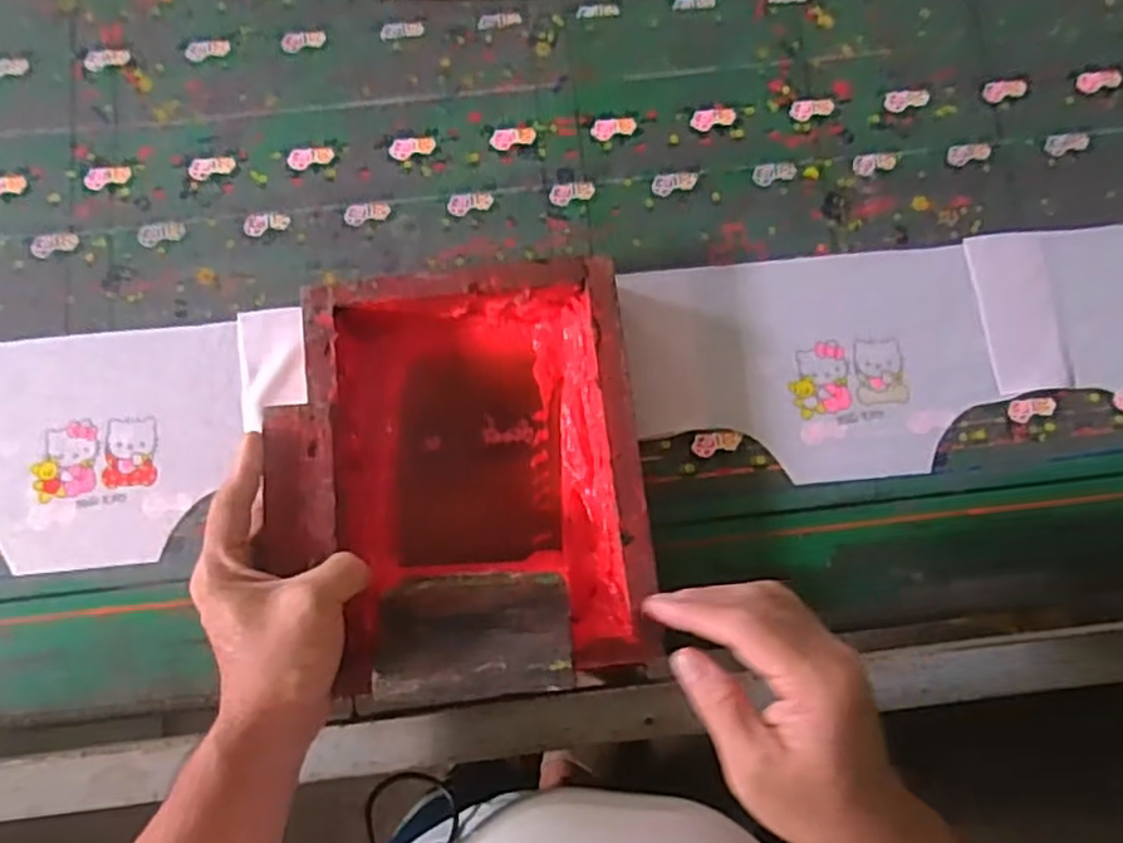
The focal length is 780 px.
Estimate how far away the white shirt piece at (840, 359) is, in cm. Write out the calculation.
Endpoints: (630, 388), (1064, 345)
True span ≈ 30.8 cm
Span in pixels = √((1064 − 630)² + (388 − 345)²) = 436 px
Distance = focal length × true span ÷ span in pixels = 780 × 30.8 ÷ 436 = 55.1 cm
